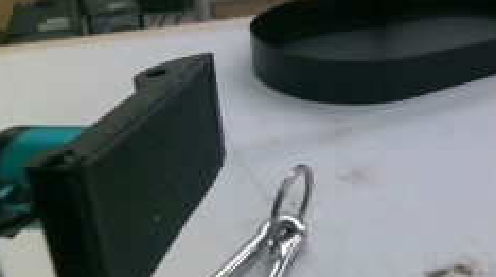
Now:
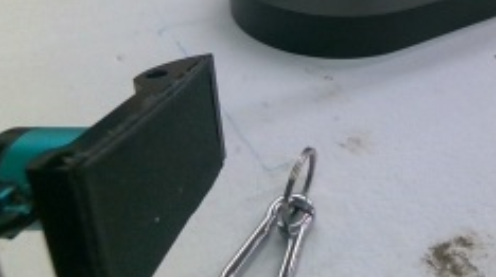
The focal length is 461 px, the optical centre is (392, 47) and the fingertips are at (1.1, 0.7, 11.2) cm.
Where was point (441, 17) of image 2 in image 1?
[456, 68]
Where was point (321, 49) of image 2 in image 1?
[333, 95]
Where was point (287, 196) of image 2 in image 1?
[276, 213]
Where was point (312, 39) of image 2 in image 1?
[325, 85]
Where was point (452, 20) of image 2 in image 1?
[467, 71]
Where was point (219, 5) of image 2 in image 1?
[243, 61]
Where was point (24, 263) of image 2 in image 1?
[20, 270]
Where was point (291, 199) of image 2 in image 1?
[282, 219]
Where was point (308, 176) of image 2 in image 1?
[304, 200]
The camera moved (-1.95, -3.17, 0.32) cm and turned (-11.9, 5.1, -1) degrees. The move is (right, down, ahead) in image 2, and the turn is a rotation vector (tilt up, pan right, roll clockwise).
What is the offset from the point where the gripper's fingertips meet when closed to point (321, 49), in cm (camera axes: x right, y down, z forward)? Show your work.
In image 1: (333, 95)
Lens distortion: small
With the camera's turn undone = (333, 95) rotated by (11.9, -5.1, 1) degrees = (291, -3)
Shift in y = -3 − 49 = -52 px
Pixels from centre = -3 − 47 = -50 px
Depth = (focal length × move down − pixels from centre × move ahead) / shift = (461 × (-3.17) − (-50) × 0.32) / (-52) = (-1461.37 − (-16)) / (-52) = -1445.37 / (-52) = 27.8 cm
Right of the camera = (x − centre x) × depth / focal length = (321 − 392) × 27.8 / 461 = -4.3 cm
Down from the camera = (y − centre y) × depth / focal length = (49 − 47) × 27.8 / 461 = 0.1 cm
From the fingertips = (right, down, depth) − fingertips = (-4.3, 0.1, 27.8) − (1.1, 0.7, 11.2) = (-5.4, -0.6, 16.6) cm
If I closed now, would that point be between the fingertips? no
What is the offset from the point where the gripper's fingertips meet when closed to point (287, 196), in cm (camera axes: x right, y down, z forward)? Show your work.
In image 1: (276, 213)
Lens distortion: small
With the camera's turn undone = (276, 213) rotated by (11.9, -5.1, 1) degrees = (236, 112)
Shift in y = 112 − 196 = -84 px
Pixels from centre = 112 − 47 = 65 px
Depth = (focal length × move down − pixels from centre × move ahead) / shift = (461 × (-3.17) − 65 × 0.32) / (-84) = (-1461.37 − 20.8) / (-84) = -1482.17 / (-84) = 17.6 cm
Right of the camera = (x − centre x) × depth / focal length = (287 − 392) × 17.6 / 461 = -4.0 cm
Down from the camera = (y − centre y) × depth / focal length = (196 − 47) × 17.6 / 461 = 5.7 cm
From the fingertips = (right, down, depth) − fingertips = (-4.0, 5.7, 17.6) − (1.1, 0.7, 11.2) = (-5.1, 5.0, 6.4) cm
If I closed now, would that point be between the fingertips? no
